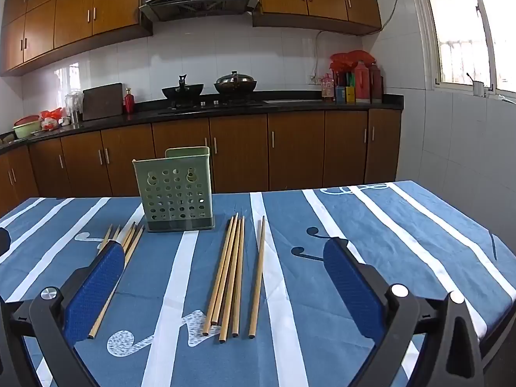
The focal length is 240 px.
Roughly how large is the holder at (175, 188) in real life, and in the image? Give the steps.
True size ≈ 15.6 cm
Opposite edges: (170, 149), (175, 231)
Size in pixels = √((175 - 170)² + (231 - 149)²) = 82 px
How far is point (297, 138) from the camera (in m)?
1.574
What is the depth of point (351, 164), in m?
1.645
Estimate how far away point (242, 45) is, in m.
1.881
